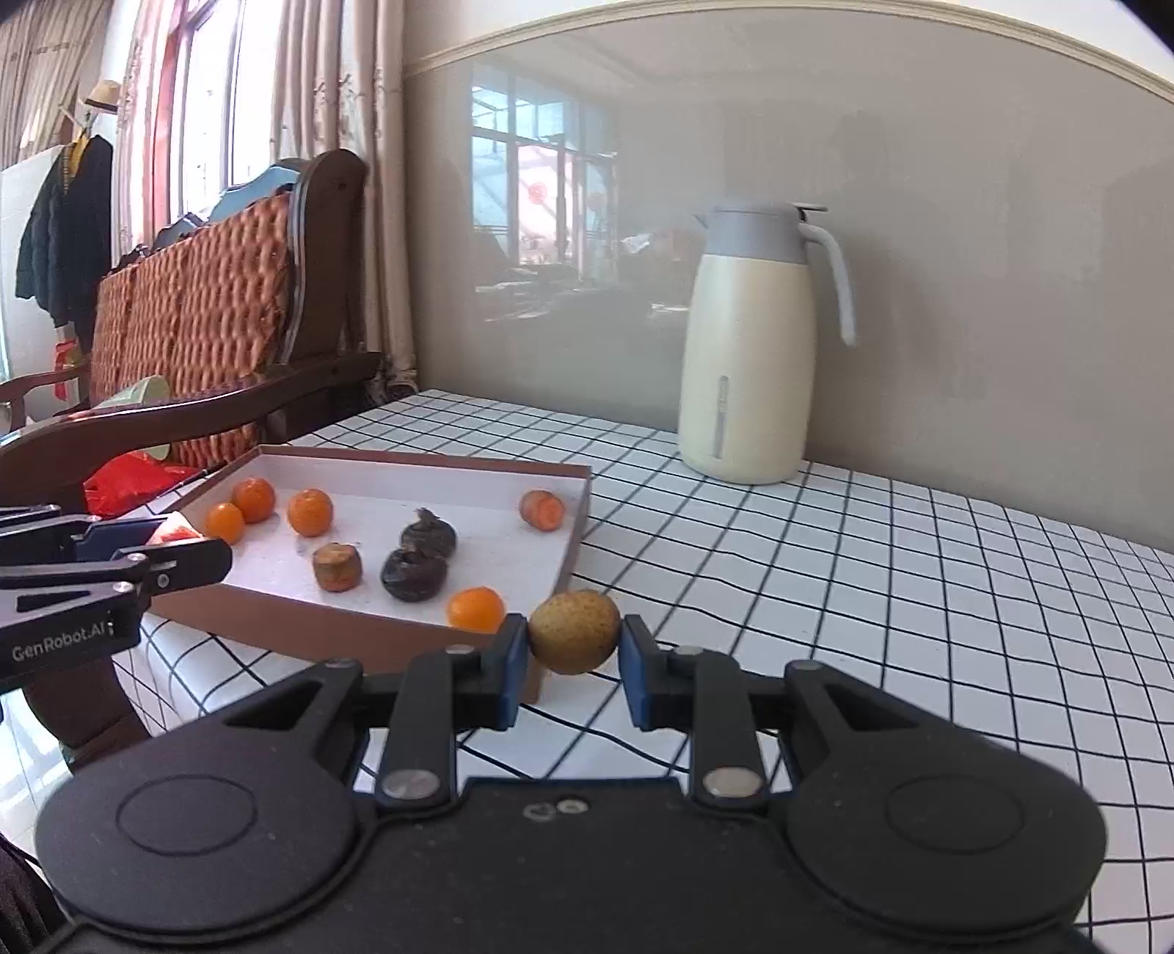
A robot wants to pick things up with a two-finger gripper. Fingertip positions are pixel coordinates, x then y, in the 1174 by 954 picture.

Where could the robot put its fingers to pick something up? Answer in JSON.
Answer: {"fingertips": [[354, 594], [475, 570]]}

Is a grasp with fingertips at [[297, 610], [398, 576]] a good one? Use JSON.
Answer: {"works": false, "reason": "slips"}

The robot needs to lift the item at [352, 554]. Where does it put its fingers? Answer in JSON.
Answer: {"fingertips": [[303, 588], [378, 569]]}

